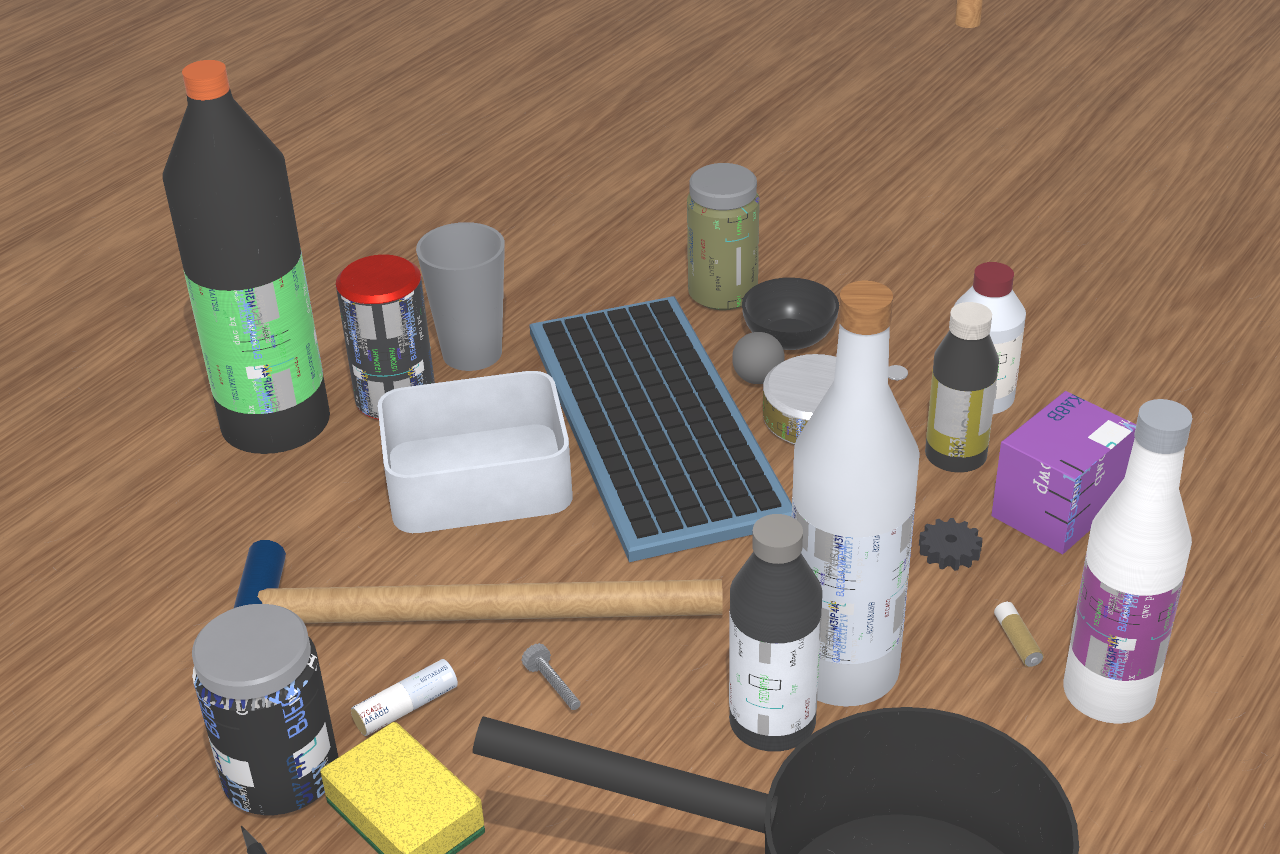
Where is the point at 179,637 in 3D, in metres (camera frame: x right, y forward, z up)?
(-0.322, 1.206, -0.147)

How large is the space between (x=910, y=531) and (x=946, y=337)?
0.248 m

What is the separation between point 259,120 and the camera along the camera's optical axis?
1796 mm

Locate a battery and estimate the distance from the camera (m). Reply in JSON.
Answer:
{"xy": [1018, 634], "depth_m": 1.166}

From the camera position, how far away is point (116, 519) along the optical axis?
1306 millimetres

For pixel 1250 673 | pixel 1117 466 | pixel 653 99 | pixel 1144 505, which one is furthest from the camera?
pixel 653 99

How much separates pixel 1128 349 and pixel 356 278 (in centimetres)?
63.7

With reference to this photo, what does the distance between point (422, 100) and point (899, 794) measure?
3.385 ft

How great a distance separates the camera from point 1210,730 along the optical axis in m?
1.113

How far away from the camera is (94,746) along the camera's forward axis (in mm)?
1130

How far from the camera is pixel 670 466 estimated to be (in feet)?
4.298

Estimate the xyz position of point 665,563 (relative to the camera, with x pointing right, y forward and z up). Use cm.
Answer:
(1.8, 125.1, -9.9)

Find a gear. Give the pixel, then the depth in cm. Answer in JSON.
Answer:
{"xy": [950, 544], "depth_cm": 124.2}

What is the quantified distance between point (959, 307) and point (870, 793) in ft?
1.278

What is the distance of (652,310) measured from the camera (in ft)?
4.848

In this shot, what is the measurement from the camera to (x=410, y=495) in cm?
126.1

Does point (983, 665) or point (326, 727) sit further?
point (983, 665)

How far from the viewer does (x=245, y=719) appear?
1.018m

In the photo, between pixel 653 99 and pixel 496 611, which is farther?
pixel 653 99
